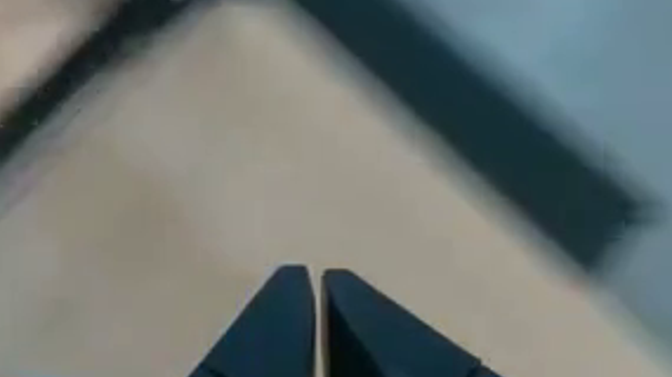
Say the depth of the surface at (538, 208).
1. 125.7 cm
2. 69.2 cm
2. 69.2 cm
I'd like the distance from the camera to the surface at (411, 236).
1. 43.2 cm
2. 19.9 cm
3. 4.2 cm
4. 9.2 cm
2. 19.9 cm
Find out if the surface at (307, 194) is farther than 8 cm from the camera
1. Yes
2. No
1. Yes
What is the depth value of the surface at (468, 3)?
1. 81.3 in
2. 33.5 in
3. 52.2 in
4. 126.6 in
3. 52.2 in
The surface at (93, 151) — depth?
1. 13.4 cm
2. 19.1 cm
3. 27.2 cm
2. 19.1 cm
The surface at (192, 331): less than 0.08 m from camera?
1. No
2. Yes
1. No
